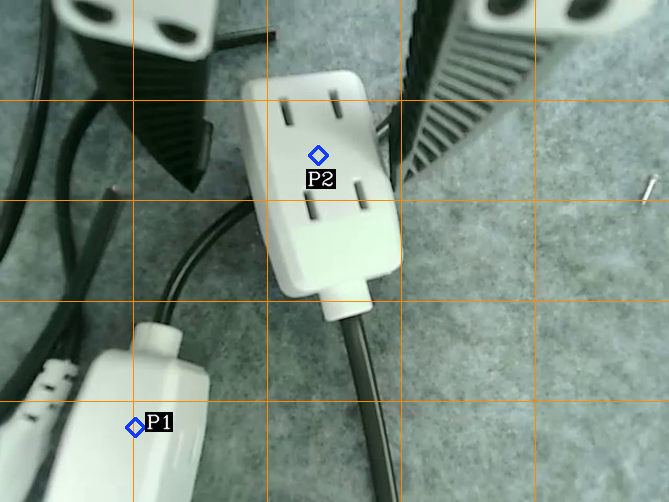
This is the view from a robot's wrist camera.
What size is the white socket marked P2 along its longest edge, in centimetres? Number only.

5.0

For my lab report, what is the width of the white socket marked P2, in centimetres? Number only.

2.8

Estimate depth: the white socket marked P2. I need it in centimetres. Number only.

9.6

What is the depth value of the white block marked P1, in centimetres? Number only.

8.3

